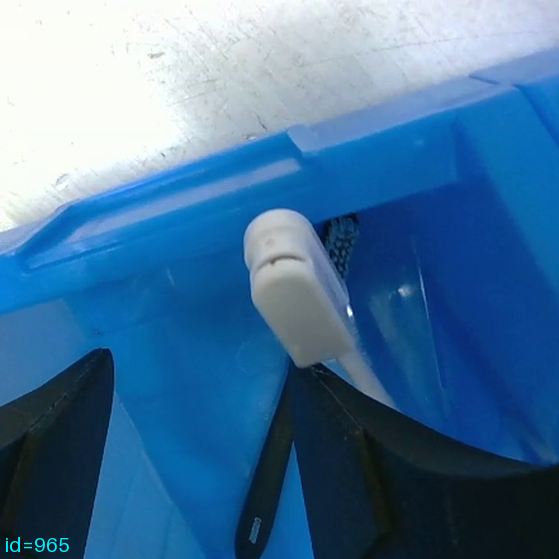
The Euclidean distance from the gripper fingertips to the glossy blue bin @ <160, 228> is 52 millimeters.
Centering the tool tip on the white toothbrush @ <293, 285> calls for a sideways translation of 19 millimeters to the right.
